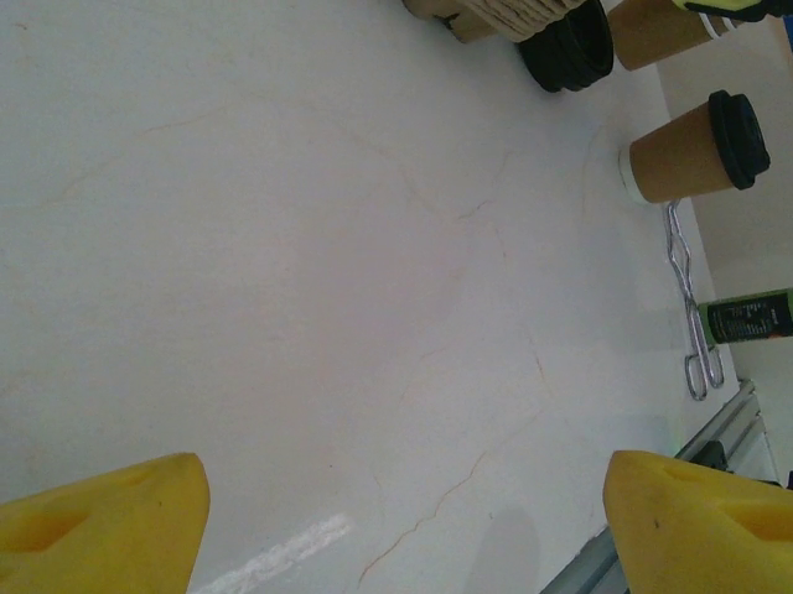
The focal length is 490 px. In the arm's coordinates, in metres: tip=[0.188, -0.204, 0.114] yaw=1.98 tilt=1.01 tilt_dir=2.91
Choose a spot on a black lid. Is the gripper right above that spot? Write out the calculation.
Black lid: at (740, 139)
Spot straight below the gripper: (201, 465)
Error right in the picture ≈ 0.368 m
Error up in the picture ≈ 0.239 m
Picture right, in the arm's axes = (cos(yaw), sin(yaw)) = (cos(1.98), sin(1.98)) = (-0.398, 0.917)
Picture up, in the arm's axes = (-sin(yaw), cos(yaw)) = (-0.917, -0.398)
Move = error right × picture right + error up × picture up = 0.368 × (-0.398, 0.917) + 0.239 × (-0.917, -0.398) = (-0.366, 0.242) m
New position = tip + move = (0.188, -0.204) + (-0.366, 0.242) = (-0.178, 0.038) m
Length of the move = √((-0.366)² + 0.242²) = 0.439 m
Lined up (within 0.02 m)? 0.439 ≥ 0.02, so no
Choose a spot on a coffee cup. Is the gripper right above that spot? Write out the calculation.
Coffee cup: at (675, 160)
Spot straight below the gripper: (201, 465)
Error right in the picture ≈ 0.371 m
Error up in the picture ≈ 0.246 m
Picture right, in the arm's axes = (cos(yaw), sin(yaw)) = (cos(1.98), sin(1.98)) = (-0.398, 0.917)
Picture up, in the arm's axes = (-sin(yaw), cos(yaw)) = (-0.917, -0.398)
Move = error right × picture right + error up × picture up = 0.371 × (-0.398, 0.917) + 0.246 × (-0.917, -0.398) = (-0.373, 0.242) m
New position = tip + move = (0.188, -0.204) + (-0.373, 0.242) = (-0.185, 0.038) m
Length of the move = √((-0.373)² + 0.242²) = 0.445 m
Lined up (within 0.02 m)? 0.445 ≥ 0.02, so no
